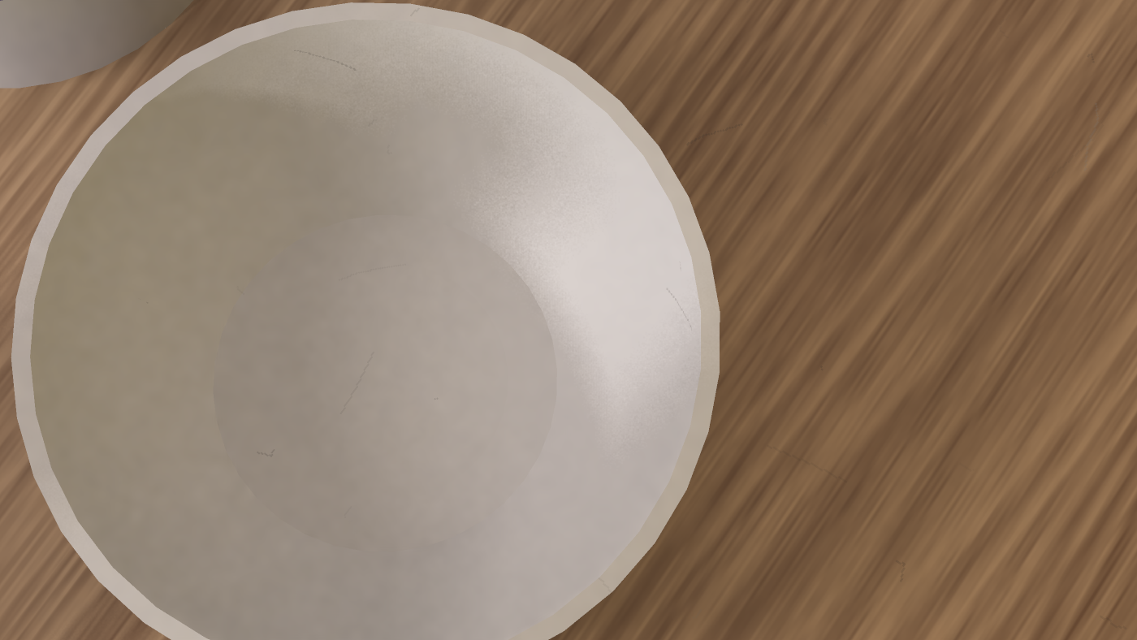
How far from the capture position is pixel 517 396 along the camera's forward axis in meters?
0.37

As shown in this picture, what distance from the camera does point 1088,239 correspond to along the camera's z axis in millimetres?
383

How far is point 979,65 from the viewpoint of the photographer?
0.39m

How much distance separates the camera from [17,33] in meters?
0.36

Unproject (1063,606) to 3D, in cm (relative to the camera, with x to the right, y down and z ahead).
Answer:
(8.6, 5.0, 36.7)

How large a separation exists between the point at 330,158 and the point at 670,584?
3.76 inches

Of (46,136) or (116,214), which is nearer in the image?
(116,214)

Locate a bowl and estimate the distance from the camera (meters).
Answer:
(366, 336), 0.374 meters

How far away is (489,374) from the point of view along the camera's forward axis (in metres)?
0.37

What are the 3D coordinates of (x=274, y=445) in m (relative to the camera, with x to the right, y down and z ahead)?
(-0.051, 0.022, 0.370)

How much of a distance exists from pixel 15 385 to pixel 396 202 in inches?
3.06

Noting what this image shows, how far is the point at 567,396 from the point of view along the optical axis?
370 millimetres

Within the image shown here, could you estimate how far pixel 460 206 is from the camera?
0.38 metres

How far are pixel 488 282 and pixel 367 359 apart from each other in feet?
0.08

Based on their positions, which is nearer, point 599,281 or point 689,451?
point 689,451

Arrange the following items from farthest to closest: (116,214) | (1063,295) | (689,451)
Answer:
(1063,295), (116,214), (689,451)

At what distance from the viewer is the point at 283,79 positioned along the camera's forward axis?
0.36 meters

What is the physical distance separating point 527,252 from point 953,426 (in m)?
0.08
